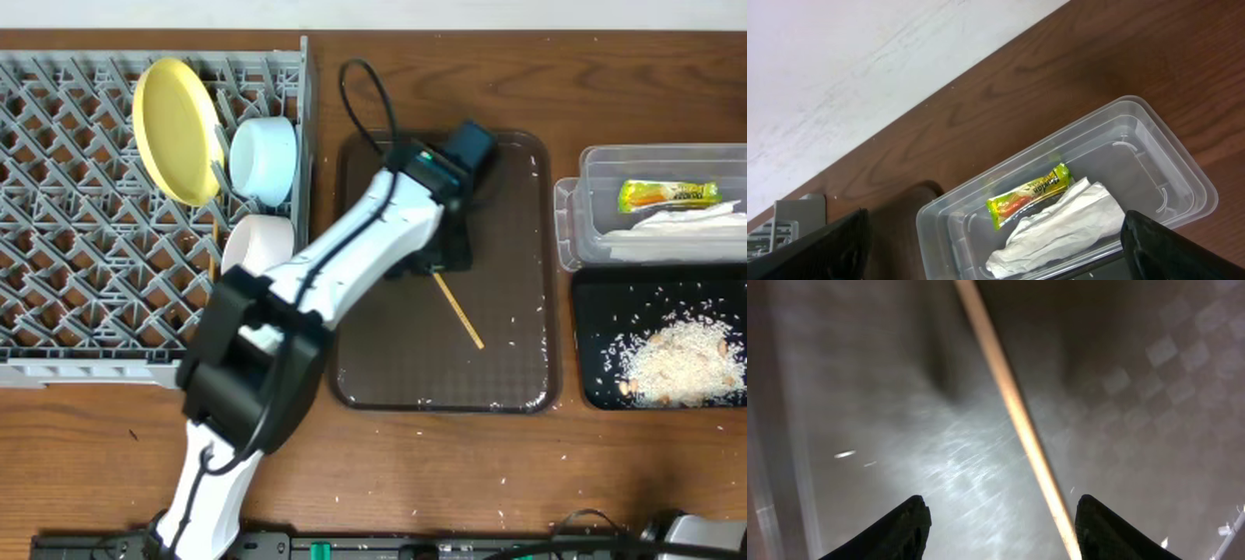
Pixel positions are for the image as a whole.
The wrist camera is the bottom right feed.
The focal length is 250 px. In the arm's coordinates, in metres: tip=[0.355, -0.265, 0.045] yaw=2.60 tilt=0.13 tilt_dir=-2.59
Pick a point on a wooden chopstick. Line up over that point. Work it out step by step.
Wooden chopstick: at (1011, 405)
Spot straight below the gripper: (991, 453)
Gap right in the image ≈ 0.010 m
Gap up in the image ≈ 0.027 m
Image right, in the arm's axes = (cos(yaw), sin(yaw)) = (cos(2.60), sin(2.60)) = (-0.857, 0.516)
Image up, in the arm's axes = (-sin(yaw), cos(yaw)) = (-0.516, -0.857)
Move = gap right · image right + gap up · image up = 0.010 · (-0.857, 0.516) + 0.027 · (-0.516, -0.857) = (-0.023, -0.018) m
Goal = tip + move = (0.355, -0.265) + (-0.023, -0.018) = (0.332, -0.283) m
Distance to move = √((-0.023)² + (-0.018)²) = 0.029 m
Lined up before the move (within 0.02 m)? 0.029 ≥ 0.02, so no
